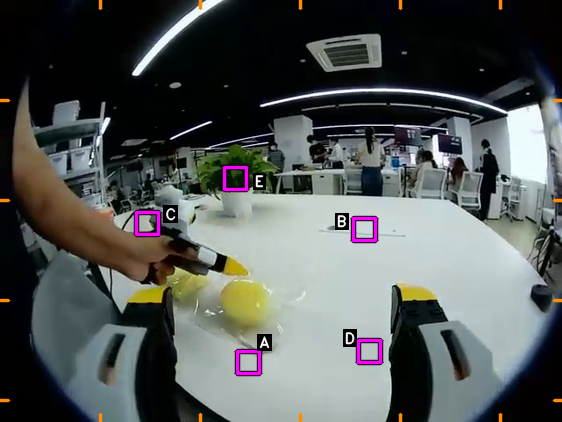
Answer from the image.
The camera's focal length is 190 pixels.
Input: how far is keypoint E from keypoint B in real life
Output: Looks like 54.9 cm.
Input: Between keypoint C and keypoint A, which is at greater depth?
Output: Looks like keypoint C.
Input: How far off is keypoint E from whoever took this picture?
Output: Close to 77.2 cm.
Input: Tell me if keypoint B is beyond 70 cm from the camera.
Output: nope
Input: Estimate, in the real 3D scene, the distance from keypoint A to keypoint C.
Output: roughly 104.2 cm
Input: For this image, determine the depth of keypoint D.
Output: It's roughly 16.4 cm from the lens.
